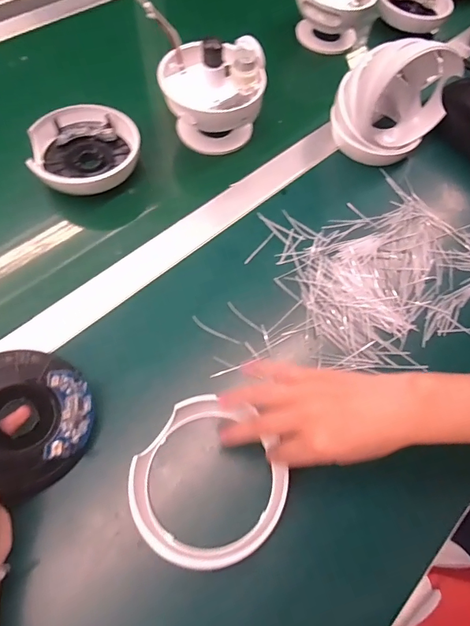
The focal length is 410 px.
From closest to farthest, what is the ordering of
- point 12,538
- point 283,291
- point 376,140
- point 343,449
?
1. point 343,449
2. point 12,538
3. point 283,291
4. point 376,140

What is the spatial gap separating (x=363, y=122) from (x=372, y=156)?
1.92 inches

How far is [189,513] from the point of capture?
33.5 centimetres

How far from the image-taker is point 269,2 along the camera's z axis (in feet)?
2.051

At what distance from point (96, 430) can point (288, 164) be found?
389mm

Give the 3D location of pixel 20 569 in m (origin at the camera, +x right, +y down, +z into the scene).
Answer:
(-0.151, 0.182, 0.314)

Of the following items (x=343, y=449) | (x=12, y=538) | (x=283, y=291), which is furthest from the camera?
(x=283, y=291)

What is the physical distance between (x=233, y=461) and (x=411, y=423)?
0.151 metres

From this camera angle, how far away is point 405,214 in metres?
0.469

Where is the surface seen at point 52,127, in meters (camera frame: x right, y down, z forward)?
(-0.207, -0.213, 0.476)

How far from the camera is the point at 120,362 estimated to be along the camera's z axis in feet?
1.250

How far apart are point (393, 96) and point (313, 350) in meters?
0.372

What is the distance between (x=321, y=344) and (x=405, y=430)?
0.433 ft

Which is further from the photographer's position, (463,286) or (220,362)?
(463,286)

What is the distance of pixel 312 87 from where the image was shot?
674mm

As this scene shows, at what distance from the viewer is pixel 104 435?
357 millimetres

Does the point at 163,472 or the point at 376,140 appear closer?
the point at 163,472

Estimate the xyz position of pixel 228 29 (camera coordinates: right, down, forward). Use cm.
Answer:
(-1.0, -49.8, 69.9)

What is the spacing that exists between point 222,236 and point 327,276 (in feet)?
0.401

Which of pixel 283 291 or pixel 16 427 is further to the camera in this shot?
pixel 283 291

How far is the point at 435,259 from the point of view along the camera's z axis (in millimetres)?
443

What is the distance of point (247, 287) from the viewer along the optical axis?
423 mm

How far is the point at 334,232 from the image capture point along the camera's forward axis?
45.4 cm
